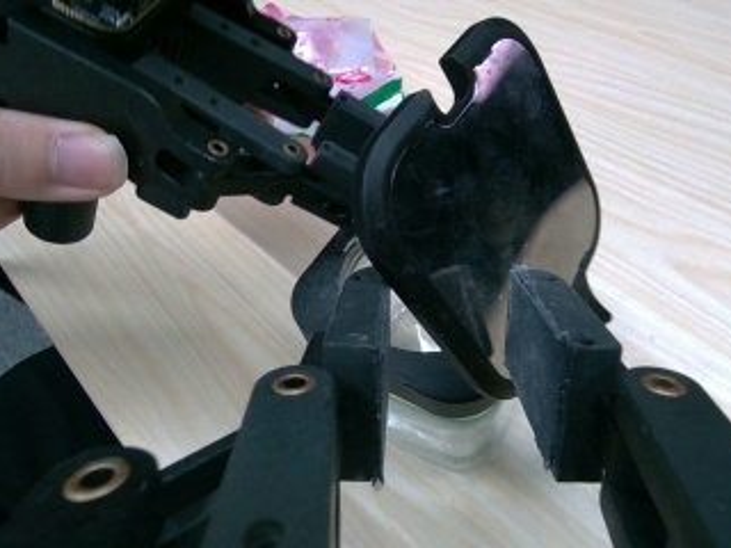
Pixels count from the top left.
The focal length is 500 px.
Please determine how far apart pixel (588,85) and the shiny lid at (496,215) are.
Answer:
I'd say 25.1cm.
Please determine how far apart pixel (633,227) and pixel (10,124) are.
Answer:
I'd say 26.4cm.
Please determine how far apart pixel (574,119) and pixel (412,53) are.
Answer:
I'd say 13.9cm.
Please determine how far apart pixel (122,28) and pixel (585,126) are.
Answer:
I'd say 26.7cm.
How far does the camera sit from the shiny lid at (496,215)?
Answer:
Close to 13.7cm.
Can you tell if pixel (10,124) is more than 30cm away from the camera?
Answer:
no
